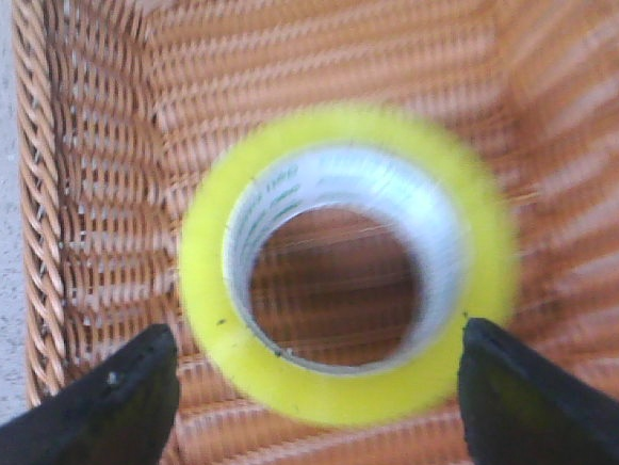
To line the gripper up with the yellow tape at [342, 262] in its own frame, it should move 1.5 cm to the right and 2.8 cm down.
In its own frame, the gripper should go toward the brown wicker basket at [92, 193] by 9.2 cm to the left and 1.0 cm up.
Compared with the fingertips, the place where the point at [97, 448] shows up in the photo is lower.
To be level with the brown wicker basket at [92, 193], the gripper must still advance 11.9 cm.
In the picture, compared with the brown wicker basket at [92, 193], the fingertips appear lower.
